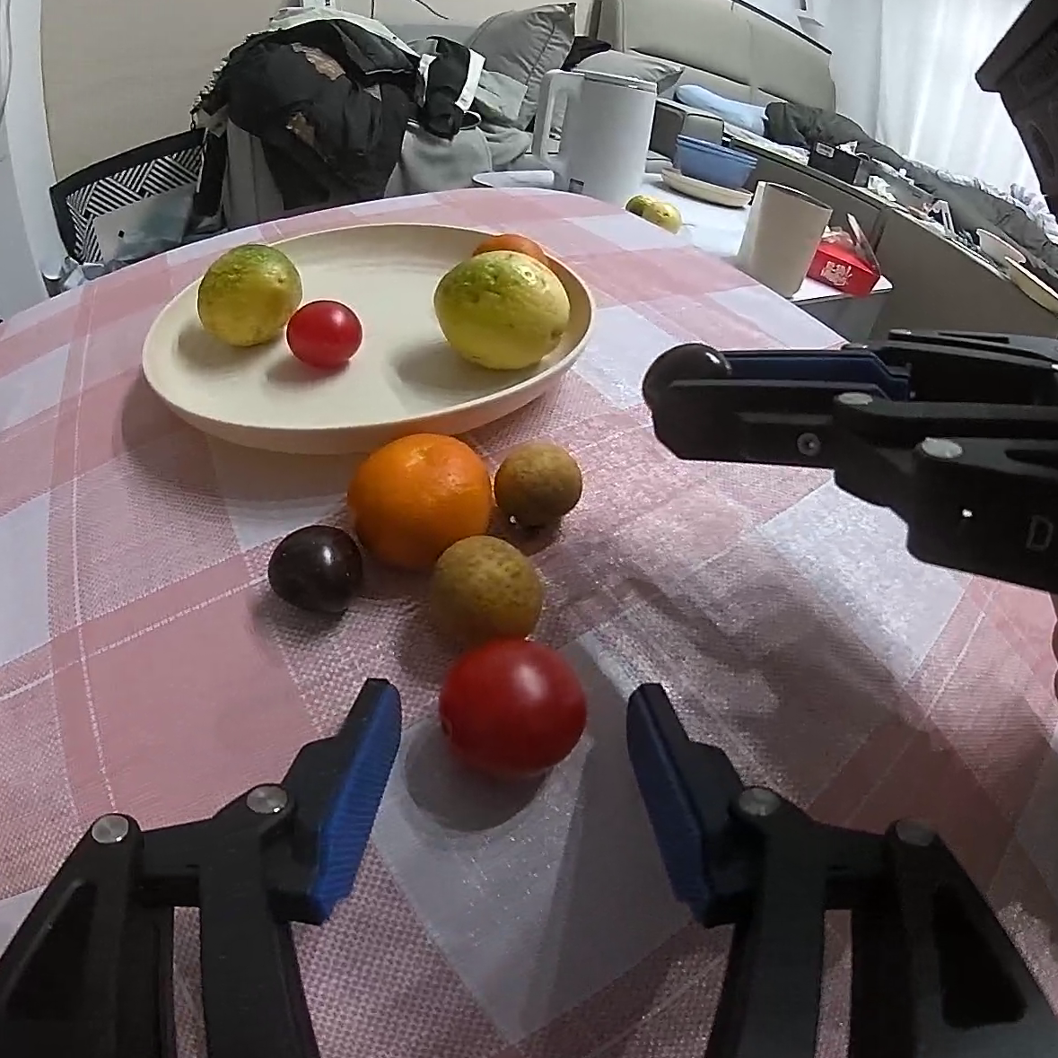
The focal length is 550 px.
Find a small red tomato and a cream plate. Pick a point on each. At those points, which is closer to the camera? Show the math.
Small red tomato: pixel (510, 702), depth ≈ 11.3 cm
Cream plate: pixel (405, 382), depth ≈ 21.7 cm
Compare the depths: 11.3 < 21.7
Closer: small red tomato
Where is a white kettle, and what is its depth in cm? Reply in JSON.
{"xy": [599, 159], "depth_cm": 67.7}
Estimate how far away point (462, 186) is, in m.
1.018
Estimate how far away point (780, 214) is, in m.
0.498
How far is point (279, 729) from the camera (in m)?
0.130
